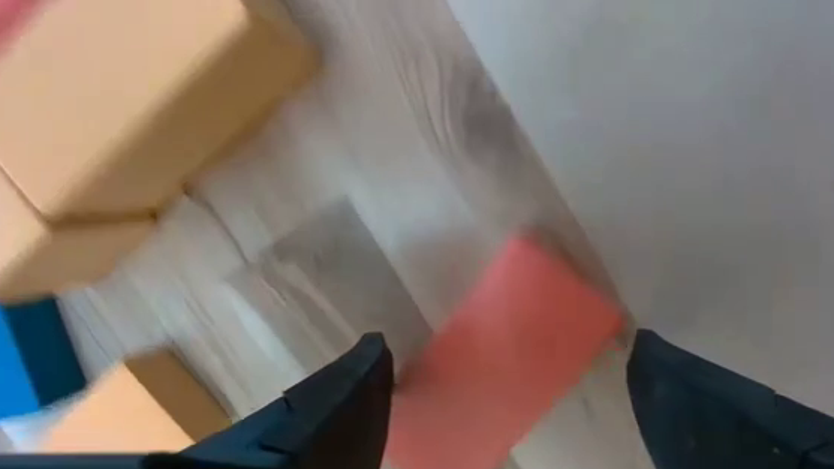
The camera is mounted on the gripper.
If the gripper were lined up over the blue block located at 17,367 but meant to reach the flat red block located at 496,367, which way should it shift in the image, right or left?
Right.

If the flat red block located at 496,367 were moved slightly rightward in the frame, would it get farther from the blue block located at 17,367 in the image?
Yes.

